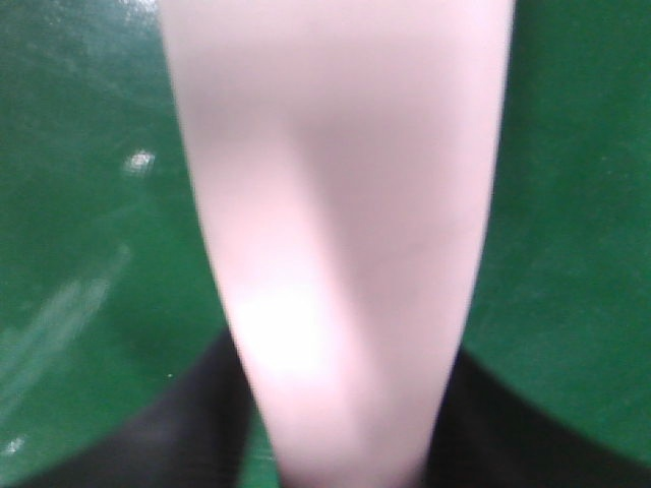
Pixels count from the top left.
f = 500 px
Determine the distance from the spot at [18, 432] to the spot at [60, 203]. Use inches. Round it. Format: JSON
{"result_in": 3}
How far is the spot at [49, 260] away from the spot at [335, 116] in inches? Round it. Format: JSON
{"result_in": 4}
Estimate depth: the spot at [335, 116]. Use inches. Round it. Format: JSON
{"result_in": 3}
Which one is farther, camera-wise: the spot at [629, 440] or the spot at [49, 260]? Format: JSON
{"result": "spot at [629, 440]"}
